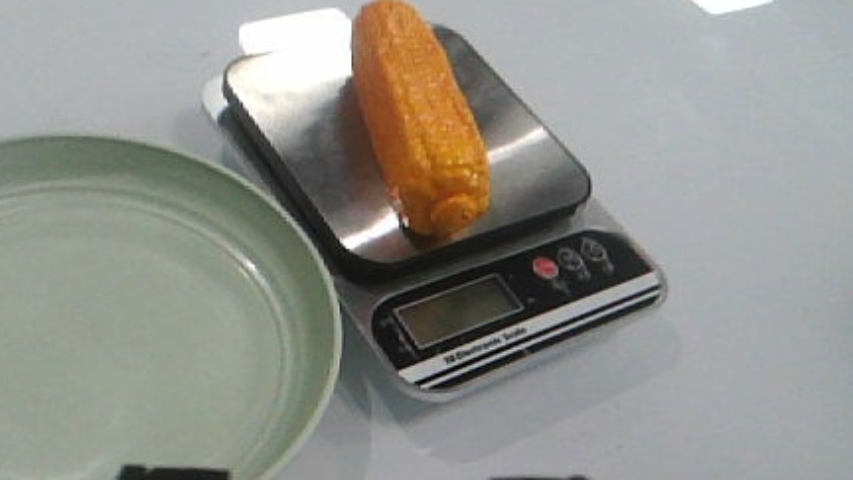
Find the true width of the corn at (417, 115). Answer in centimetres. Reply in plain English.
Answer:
The physical width of the corn at (417, 115) comes out to 4.4cm.
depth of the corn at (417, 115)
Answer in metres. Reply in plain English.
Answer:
The camera is separated from the corn at (417, 115) by 0.395m.
